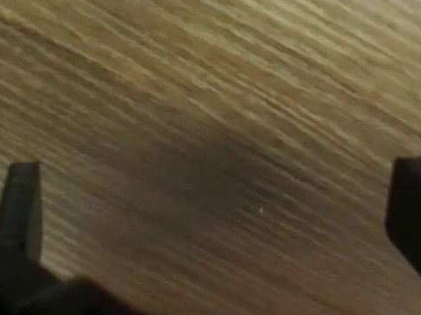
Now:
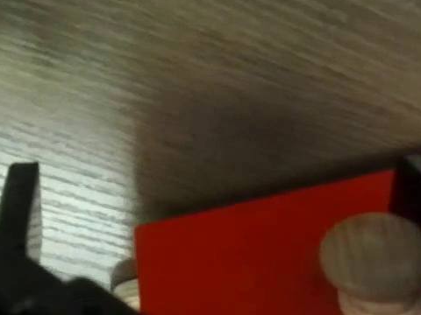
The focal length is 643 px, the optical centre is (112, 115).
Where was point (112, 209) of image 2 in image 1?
out of view
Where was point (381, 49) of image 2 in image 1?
out of view
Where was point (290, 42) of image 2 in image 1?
out of view
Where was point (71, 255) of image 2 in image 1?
out of view
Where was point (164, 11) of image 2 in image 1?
out of view
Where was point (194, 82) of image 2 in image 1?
out of view
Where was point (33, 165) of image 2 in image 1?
on the gripper
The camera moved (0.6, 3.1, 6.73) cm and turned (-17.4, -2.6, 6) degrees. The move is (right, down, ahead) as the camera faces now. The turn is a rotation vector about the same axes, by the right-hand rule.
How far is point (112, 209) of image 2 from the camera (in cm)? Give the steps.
Same point in image 1: out of view, so can't triangulate
Depth by eye ~ 20.8 cm
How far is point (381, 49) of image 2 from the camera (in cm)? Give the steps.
Same point in image 1: out of view, so can't triangulate
Depth by eye ~ 17.7 cm
